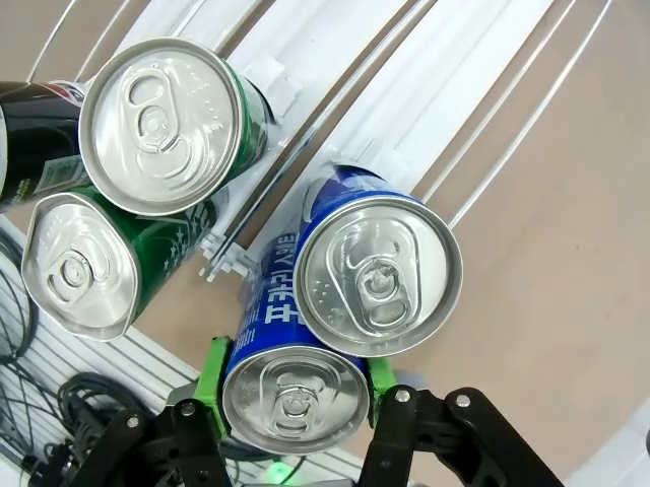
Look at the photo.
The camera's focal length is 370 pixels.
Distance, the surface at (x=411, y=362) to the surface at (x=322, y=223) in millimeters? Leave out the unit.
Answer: 220
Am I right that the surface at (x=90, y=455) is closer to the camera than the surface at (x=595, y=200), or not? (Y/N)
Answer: Y
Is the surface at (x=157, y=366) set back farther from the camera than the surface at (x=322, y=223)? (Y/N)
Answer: Y
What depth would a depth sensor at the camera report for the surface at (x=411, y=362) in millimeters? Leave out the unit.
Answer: 284
